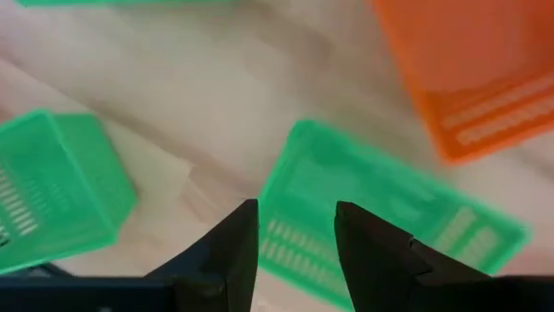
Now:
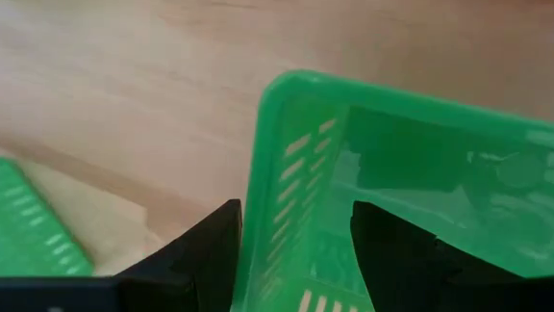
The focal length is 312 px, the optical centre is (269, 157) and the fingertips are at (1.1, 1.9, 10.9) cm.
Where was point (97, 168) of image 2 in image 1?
[164, 134]
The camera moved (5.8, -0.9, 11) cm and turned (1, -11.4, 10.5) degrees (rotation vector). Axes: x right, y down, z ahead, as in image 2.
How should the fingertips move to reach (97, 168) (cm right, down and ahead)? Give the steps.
Match in image 1: (164, 134)
Lens distortion: small
With the camera's turn undone = (164, 134) rotated by (-1, 11.4, -10.5) degrees = (228, 153)
Parallax in x = 228 - 97 = 131 px
Pixels from centre = 228 - 269 = -41 px
Depth = (focal length × move right - pixels from centre × move ahead) / parallax = (312 × 5.8 - (-41) × 11) / 131 = (1809.6 - (-451)) / 131 = 2260.6 / 131 = 17.3 cm
Right of the camera = (x - centre x) × depth / focal length = (97 - 269) × 17.3 / 312 = -9.5 cm
Down from the camera = (y - centre y) × depth / focal length = (168 - 157) × 17.3 / 312 = 0.6 cm
From the fingertips = (right, down, depth) - fingertips = (-9.5, 0.6, 17.3) - (1.1, 1.9, 10.9) = (-10.6, -1.3, 6.4) cm
If I closed now, would that point be between the fingertips? no
